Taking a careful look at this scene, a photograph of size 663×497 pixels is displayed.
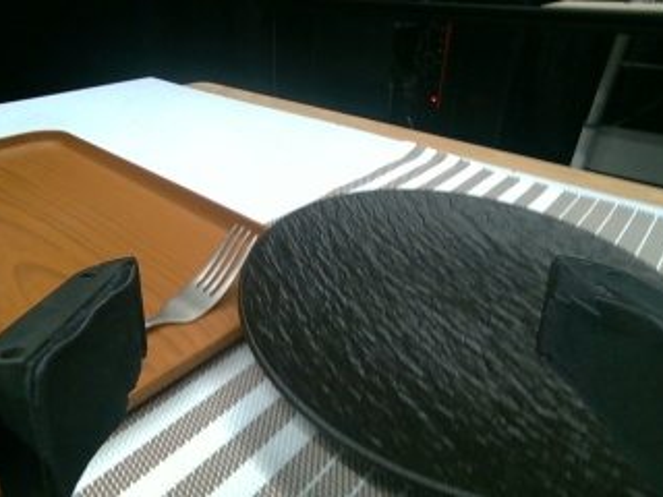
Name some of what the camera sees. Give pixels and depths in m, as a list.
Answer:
- fork [204, 284]: 0.242 m
- plate [442, 332]: 0.207 m

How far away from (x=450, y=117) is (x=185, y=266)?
1756 mm

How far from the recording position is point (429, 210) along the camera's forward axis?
288mm

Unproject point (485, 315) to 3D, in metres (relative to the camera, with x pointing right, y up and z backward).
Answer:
(0.072, -0.032, -0.218)

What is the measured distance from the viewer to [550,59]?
1.54 metres

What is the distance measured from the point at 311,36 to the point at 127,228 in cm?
138.5

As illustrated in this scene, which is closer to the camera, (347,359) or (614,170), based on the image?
(347,359)

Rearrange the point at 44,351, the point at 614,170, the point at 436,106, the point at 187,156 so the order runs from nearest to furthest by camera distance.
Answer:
the point at 44,351 → the point at 187,156 → the point at 614,170 → the point at 436,106

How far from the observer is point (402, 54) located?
5.909 feet

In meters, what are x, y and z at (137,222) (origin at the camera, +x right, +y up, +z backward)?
(-0.136, 0.018, -0.307)

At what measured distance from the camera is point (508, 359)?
19.5 centimetres

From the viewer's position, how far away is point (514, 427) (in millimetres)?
162

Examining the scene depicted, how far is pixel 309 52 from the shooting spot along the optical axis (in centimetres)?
152.4

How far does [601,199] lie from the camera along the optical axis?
1.185 feet

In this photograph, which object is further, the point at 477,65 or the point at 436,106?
the point at 436,106

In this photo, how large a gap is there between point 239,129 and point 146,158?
11.9 cm

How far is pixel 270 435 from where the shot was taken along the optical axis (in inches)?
6.71

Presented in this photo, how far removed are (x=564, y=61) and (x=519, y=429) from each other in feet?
5.48
